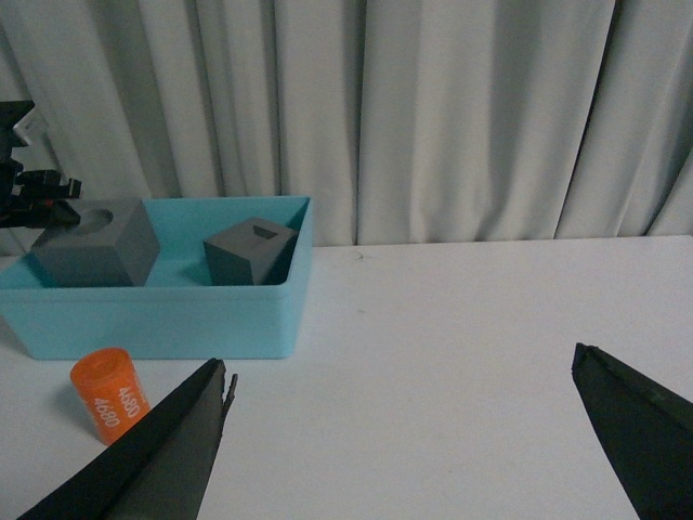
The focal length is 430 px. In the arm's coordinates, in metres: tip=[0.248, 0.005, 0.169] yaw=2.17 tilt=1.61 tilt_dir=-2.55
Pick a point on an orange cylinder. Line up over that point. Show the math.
Orange cylinder: at (104, 378)
Spot straight below the gripper: below the image
Offset right in the image ≈ -0.215 m
Offset up in the image ≈ 0.192 m
Image right, in the arm's axes = (cos(yaw), sin(yaw)) = (cos(2.17), sin(2.17)) = (-0.564, 0.826)
Image up, in the arm's axes = (-sin(yaw), cos(yaw)) = (-0.826, -0.564)
Move = offset right * image right + offset up * image up = -0.215 * (-0.564, 0.826) + 0.192 * (-0.826, -0.564) = (-0.037, -0.286) m
New position = tip + move = (0.248, 0.005) + (-0.037, -0.286) = (0.211, -0.281) m
Distance to move = sqrt((-0.037)^2 + (-0.286)^2) = 0.288 m
Lined up to begin with (within 0.02 m)? 0.288 >= 0.02, so no
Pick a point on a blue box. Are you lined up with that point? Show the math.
Blue box: at (256, 327)
Spot straight below the gripper: below the image
Offset right in the image ≈ -0.110 m
Offset up in the image ≈ 0.292 m
Image right, in the arm's axes = (cos(yaw), sin(yaw)) = (cos(2.17), sin(2.17)) = (-0.564, 0.826)
Image up, in the arm's axes = (-sin(yaw), cos(yaw)) = (-0.826, -0.564)
Move = offset right * image right + offset up * image up = -0.110 * (-0.564, 0.826) + 0.292 * (-0.826, -0.564) = (-0.179, -0.256) m
New position = tip + move = (0.248, 0.005) + (-0.179, -0.256) = (0.069, -0.251) m
Distance to move = sqrt((-0.179)^2 + (-0.256)^2) = 0.312 m
Lined up (within 0.02 m)? 0.312 >= 0.02, so no
